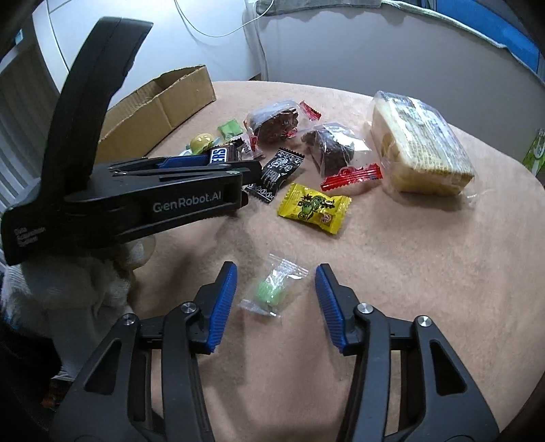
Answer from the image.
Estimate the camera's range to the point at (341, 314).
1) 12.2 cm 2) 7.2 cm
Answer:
2
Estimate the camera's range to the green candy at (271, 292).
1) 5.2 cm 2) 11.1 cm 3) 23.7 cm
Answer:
2
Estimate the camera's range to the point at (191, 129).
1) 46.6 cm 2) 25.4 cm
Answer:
2
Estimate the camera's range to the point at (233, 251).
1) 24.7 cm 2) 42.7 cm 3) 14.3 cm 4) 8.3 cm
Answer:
3
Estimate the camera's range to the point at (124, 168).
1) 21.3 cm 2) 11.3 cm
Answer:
2
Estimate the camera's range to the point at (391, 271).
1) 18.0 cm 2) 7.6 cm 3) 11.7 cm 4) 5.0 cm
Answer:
3
